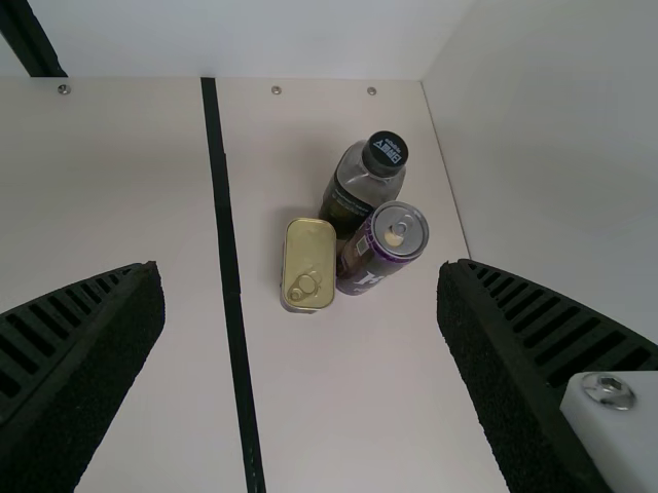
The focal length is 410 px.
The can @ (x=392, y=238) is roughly two inches across.
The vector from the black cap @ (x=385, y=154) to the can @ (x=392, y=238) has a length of three inches.
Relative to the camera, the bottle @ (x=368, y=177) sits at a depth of fifteen inches.
